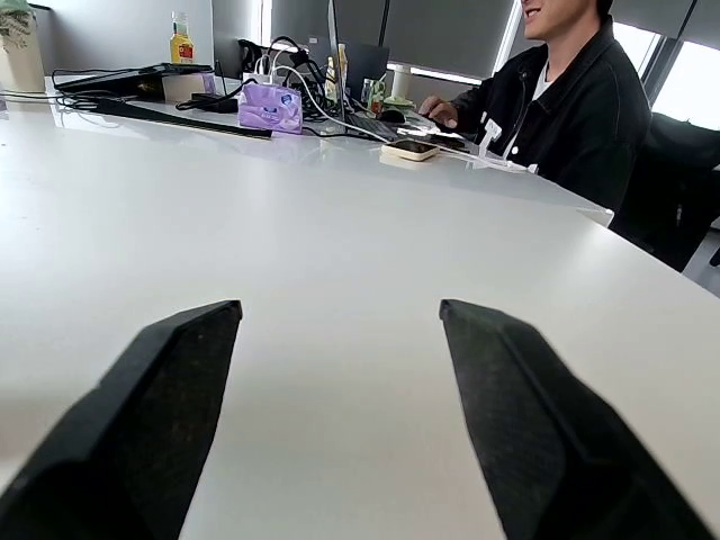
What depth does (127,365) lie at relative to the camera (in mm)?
62

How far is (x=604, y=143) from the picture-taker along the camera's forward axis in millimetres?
691

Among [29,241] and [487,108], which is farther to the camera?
[487,108]

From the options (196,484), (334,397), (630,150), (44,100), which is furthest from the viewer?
(630,150)

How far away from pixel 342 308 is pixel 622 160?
78.7cm

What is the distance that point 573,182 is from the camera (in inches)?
28.42

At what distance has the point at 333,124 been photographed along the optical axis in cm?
79.6

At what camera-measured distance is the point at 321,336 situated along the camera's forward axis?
0.165 m

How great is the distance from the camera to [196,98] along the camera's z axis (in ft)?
2.308

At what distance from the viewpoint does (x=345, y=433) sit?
123mm

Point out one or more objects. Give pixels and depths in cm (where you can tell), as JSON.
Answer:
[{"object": "bright window", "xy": [689, 84]}, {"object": "phone", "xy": [413, 146]}, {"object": "bottle", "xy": [181, 39], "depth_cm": 90.3}]

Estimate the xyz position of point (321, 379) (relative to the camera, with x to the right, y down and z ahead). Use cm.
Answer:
(-1.4, 3.8, 14.3)

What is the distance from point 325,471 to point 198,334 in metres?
0.064

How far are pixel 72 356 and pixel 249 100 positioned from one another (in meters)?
0.589

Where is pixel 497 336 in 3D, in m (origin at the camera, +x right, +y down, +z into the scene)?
(0.030, 0.010, 0.070)

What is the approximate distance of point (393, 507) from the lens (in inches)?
4.10

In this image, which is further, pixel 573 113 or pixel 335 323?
pixel 573 113
